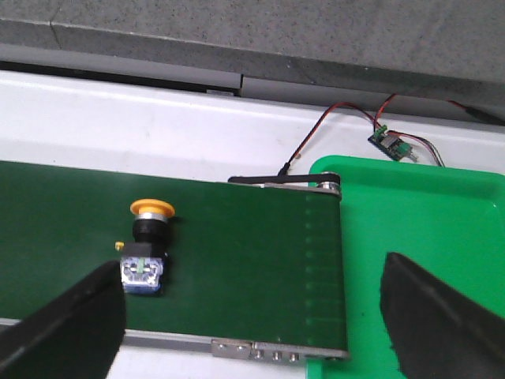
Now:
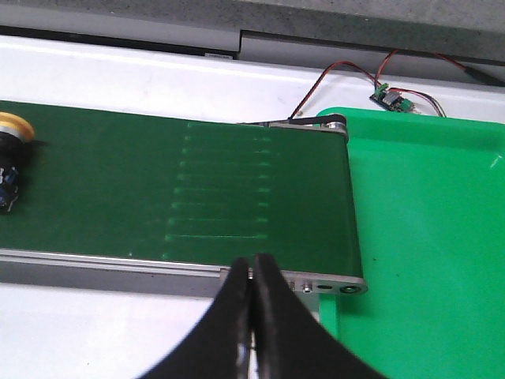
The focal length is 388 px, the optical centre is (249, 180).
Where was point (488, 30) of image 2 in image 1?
[489, 79]
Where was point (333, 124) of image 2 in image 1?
[327, 184]
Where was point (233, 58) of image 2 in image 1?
[235, 94]
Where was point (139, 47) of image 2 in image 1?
[142, 83]
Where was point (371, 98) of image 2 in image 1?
[369, 139]
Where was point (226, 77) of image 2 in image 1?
[227, 116]
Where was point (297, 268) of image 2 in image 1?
[286, 341]
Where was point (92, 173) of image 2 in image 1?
[94, 239]
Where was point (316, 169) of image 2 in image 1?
[309, 233]
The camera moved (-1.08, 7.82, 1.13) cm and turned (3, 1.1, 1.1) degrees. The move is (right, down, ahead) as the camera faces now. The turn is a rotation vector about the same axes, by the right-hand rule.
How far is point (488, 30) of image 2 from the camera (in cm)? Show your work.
Same point in image 1: (489, 79)
Lens distortion: small
With the camera's turn undone = (489, 79) rotated by (-3, -1.1, -1.1) degrees = (474, 97)
Disparity in y = 97 − 30 = 67 px
Pixels from centre = 97 − 180 = -83 px
Depth = (focal length × move down − pixels from centre × move ahead) ÷ disparity = (388 × 7.82 − (-83) × 1.13) ÷ 67 = (3034.16 − (-93.79)) ÷ 67 = 3127.95 ÷ 67 = 46.7 cm
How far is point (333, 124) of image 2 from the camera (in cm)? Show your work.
Same point in image 1: (327, 184)
Lens distortion: small
With the camera's turn undone = (327, 184) rotated by (-3, -1.1, -1.1) degrees = (320, 203)
Disparity in y = 203 − 124 = 79 px
Pixels from centre = 203 − 180 = 23 px
Depth = (focal length × move down − pixels from centre × move ahead) ÷ disparity = (388 × 7.82 − 23 × 1.13) ÷ 79 = (3034.16 − 25.99) ÷ 79 = 3008.17 ÷ 79 = 38.1 cm
